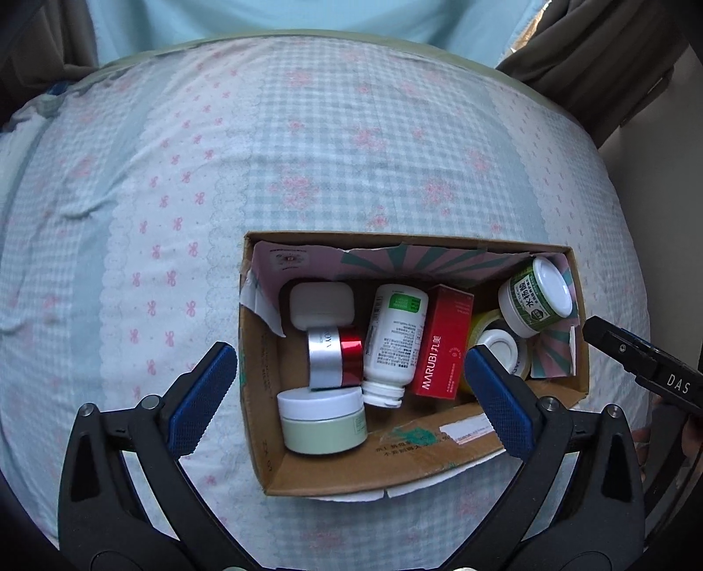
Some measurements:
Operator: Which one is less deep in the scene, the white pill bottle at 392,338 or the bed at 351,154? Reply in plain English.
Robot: I'd say the white pill bottle.
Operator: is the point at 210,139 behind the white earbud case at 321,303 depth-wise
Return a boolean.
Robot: true
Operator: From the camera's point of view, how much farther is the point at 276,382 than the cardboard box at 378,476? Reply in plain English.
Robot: by 5.6 centimetres
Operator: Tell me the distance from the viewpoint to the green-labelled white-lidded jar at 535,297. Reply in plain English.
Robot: Approximately 20.2 centimetres.
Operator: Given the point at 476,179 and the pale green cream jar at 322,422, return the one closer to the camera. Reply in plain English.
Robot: It looks like the pale green cream jar at 322,422 is nearer.
